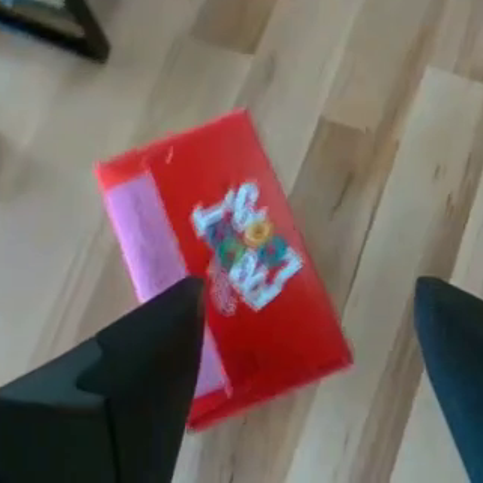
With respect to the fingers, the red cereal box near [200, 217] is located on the left.
